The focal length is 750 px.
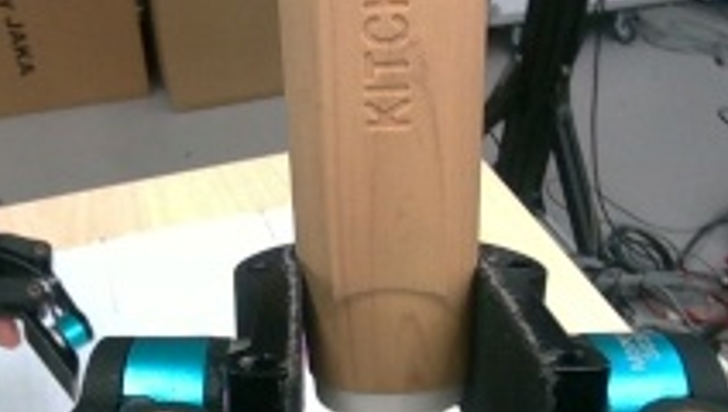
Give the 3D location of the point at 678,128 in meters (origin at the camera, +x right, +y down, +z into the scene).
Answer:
(0.781, -0.187, 1.962)

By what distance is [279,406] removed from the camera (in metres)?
0.076

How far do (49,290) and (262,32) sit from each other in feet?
5.702

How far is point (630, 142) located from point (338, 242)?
1.924m

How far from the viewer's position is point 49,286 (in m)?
0.325

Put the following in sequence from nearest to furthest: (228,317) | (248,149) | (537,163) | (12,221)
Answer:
(228,317) < (12,221) < (537,163) < (248,149)

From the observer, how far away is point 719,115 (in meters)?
2.013

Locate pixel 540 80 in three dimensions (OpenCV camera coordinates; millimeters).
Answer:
(312, -220, 1390)

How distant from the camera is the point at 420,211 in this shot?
9.8cm

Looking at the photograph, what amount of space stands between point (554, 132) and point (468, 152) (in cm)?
140.6

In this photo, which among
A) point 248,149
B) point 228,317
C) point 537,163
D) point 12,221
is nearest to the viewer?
point 228,317

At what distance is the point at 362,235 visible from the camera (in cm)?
9.8

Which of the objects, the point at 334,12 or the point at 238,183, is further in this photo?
the point at 238,183

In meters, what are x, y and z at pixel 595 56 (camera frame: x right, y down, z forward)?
(0.648, -0.415, 2.216)

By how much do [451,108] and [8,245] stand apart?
0.285 m

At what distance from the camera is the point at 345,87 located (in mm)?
95

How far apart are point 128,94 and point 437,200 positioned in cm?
210.4

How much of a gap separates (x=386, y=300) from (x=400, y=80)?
28 mm

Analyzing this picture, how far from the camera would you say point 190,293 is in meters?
0.521

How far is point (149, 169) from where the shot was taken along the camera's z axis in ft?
5.960

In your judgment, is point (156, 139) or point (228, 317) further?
point (156, 139)

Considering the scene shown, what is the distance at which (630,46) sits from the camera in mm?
2307

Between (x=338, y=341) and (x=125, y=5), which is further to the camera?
(x=125, y=5)
